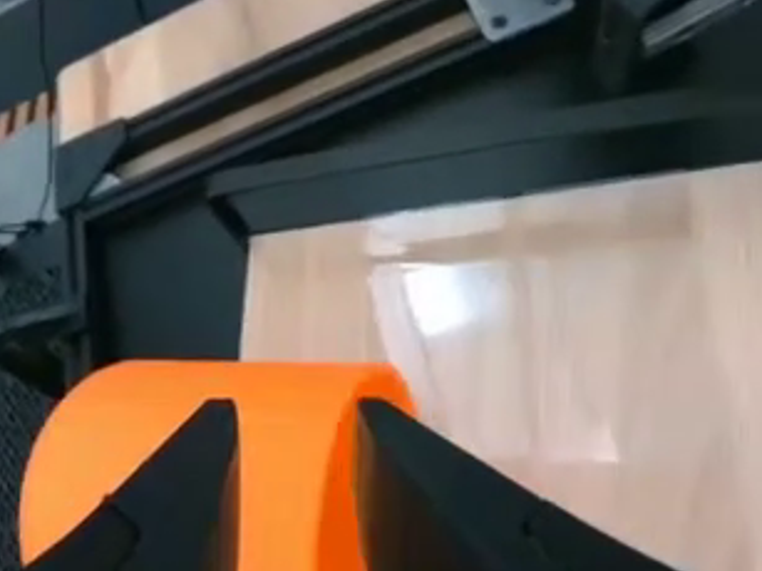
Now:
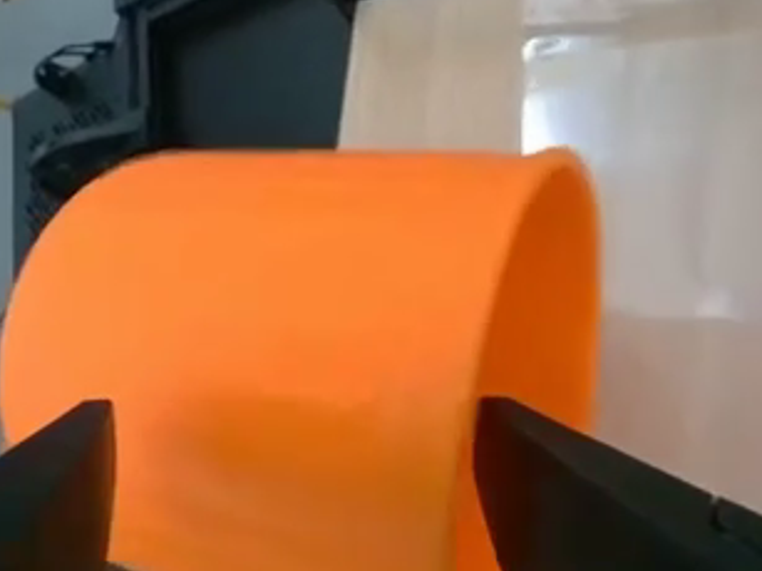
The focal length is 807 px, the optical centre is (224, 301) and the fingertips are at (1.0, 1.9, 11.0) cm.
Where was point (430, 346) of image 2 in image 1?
[294, 495]
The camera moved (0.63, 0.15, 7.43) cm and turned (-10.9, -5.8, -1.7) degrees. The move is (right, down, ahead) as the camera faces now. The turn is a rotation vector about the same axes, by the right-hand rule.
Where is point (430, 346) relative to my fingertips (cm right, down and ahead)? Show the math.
Same point in image 1: (294, 495)
Lens distortion: small
Corrected for the turn = (294, 495) rotated by (10.9, 5.8, 1.7) degrees = (371, 342)
Shift in x = 371 − 430 = -59 px
Pixels from centre = 371 − 224 = 147 px
Depth = (focal length × move right − pixels from centre × move ahead) ÷ shift = (807 × 0.63 − 147 × 7.43) ÷ (-59) = (508.41 − 1092.21) ÷ (-59) = -583.8 ÷ (-59) = 9.9 cm
Right of the camera = (x − centre x) × depth ÷ focal length = (430 − 224) × 9.9 ÷ 807 = 2.5 cm
Down from the camera = (y − centre y) × depth ÷ focal length = (346 − 301) × 9.9 ÷ 807 = 0.6 cm
Offset = (right, down, depth) − fingertips = (2.5, 0.6, 9.9) − (1.0, 1.9, 11.0) = (1.5, -1.3, -1.1) cm
Would closing now pinch that exact spot? maybe
